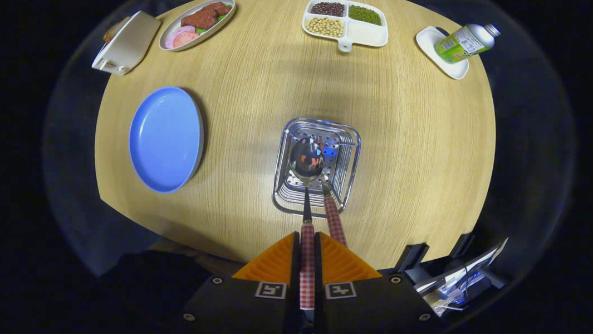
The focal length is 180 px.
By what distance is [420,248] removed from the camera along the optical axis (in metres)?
0.26

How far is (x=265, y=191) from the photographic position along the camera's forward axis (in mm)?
279

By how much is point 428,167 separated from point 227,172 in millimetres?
335

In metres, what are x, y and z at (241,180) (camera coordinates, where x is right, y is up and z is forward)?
(-0.086, -0.026, 0.279)

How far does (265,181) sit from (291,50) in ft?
0.82

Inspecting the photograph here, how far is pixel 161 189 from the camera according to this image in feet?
0.89

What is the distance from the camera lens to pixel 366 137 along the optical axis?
0.25 m

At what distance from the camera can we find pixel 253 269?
0.289ft

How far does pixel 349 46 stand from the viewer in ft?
0.72

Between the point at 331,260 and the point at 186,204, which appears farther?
the point at 186,204

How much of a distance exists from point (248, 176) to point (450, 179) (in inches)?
14.15

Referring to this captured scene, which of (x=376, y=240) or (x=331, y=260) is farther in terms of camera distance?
(x=376, y=240)

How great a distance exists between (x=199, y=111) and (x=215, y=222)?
0.22 m

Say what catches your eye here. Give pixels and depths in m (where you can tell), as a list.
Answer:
- wire cutlery holder [349,145]
- spoon [307,176]
- blue plate [166,139]: 0.274 m
- fork [333,215]

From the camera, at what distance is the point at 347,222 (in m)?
0.28

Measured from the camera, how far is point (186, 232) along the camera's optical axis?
0.31 m

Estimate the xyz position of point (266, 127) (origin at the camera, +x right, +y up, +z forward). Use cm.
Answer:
(-4.5, 6.7, 26.4)
